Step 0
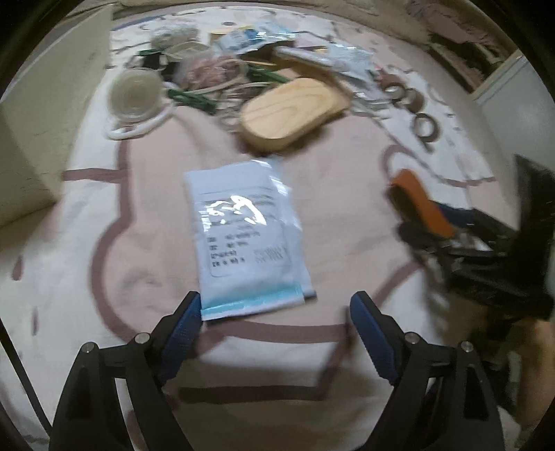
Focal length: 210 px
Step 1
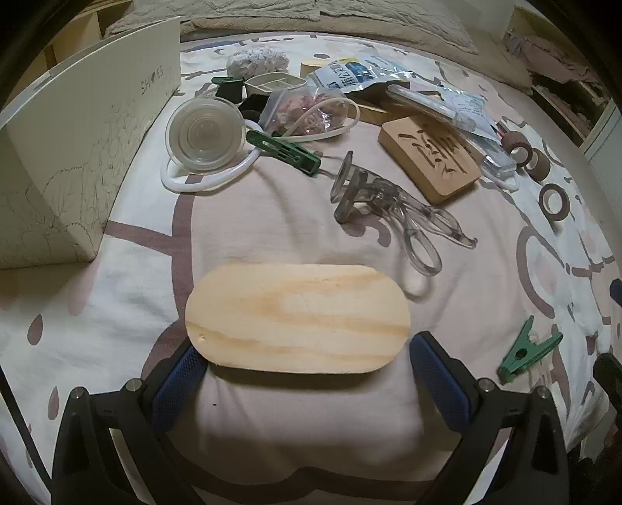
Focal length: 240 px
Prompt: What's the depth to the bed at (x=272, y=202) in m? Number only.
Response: 0.13

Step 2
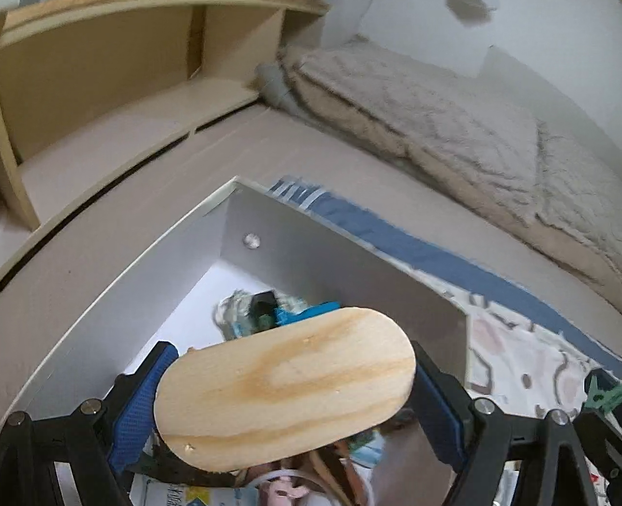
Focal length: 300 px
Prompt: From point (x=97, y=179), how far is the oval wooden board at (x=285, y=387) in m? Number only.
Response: 0.43

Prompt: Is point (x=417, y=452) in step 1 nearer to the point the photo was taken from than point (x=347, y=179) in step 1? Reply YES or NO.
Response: YES

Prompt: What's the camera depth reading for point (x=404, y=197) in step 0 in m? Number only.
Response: 0.17

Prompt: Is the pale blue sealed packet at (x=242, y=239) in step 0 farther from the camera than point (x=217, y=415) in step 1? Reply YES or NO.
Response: YES

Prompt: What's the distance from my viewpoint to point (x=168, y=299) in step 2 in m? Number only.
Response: 0.25

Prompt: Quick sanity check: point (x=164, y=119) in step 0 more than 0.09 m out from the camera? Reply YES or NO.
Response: YES

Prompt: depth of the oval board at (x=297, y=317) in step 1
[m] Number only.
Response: 0.08

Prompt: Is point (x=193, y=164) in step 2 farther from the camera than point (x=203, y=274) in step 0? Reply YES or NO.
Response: YES

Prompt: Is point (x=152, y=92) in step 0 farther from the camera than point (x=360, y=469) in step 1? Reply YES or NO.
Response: YES

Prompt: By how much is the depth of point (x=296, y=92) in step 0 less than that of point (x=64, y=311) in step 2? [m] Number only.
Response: 0.09

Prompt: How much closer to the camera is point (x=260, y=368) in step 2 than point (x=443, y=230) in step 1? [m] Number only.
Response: 0.05

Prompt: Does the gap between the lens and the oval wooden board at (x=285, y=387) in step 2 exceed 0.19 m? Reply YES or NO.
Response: NO

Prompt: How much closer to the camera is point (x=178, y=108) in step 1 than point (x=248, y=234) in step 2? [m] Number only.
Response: 0.19

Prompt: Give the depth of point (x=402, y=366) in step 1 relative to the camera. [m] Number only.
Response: 0.10

